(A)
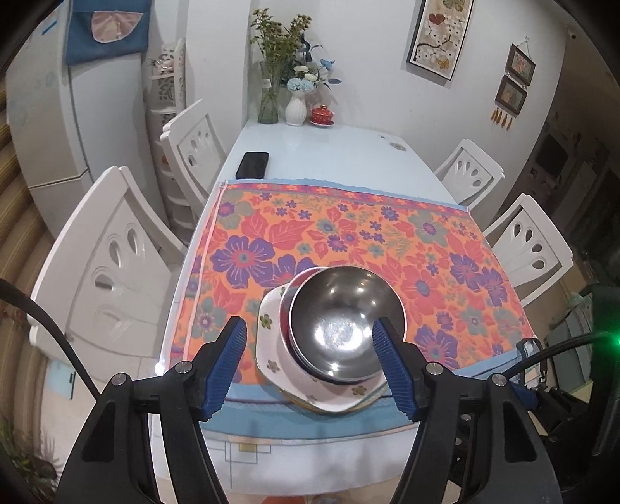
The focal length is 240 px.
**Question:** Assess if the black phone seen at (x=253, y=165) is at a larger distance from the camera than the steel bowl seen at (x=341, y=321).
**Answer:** Yes

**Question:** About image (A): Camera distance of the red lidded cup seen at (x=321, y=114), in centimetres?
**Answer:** 91 cm

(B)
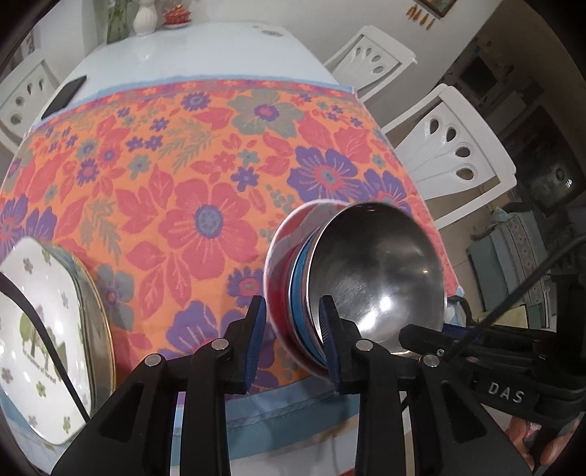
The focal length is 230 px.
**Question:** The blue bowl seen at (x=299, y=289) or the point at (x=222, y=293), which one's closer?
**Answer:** The blue bowl seen at (x=299, y=289)

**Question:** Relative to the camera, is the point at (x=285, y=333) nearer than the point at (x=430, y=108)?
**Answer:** Yes

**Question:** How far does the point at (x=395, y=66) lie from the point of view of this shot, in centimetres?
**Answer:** 51 cm

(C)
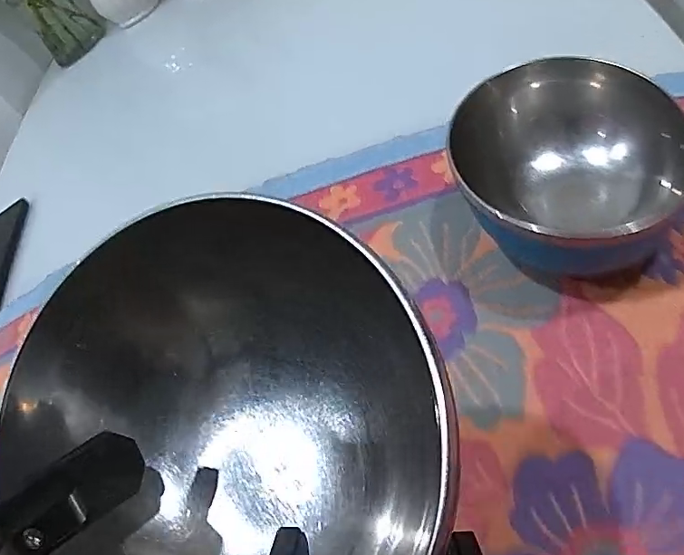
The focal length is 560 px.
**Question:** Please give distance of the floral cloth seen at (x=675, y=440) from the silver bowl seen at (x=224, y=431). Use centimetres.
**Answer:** 19 cm

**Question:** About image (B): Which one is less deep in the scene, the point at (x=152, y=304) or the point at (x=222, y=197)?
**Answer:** The point at (x=152, y=304)

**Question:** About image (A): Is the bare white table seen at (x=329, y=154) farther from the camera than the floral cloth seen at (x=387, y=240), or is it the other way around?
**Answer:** The bare white table

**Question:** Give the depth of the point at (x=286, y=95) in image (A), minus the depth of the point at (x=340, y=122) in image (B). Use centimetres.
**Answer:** 52 cm

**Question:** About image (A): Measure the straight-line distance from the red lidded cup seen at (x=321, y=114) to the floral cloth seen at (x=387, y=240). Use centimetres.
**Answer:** 74 cm

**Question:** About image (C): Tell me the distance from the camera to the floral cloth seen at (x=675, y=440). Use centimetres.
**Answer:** 21 cm

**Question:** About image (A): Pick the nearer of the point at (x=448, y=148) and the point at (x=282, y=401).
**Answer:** The point at (x=282, y=401)

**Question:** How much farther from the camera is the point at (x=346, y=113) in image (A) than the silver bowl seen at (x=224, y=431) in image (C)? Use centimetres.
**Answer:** 84 cm

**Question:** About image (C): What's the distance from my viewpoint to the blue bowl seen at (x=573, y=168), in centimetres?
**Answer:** 28 cm

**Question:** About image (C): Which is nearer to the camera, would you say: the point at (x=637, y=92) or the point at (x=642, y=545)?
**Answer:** The point at (x=642, y=545)

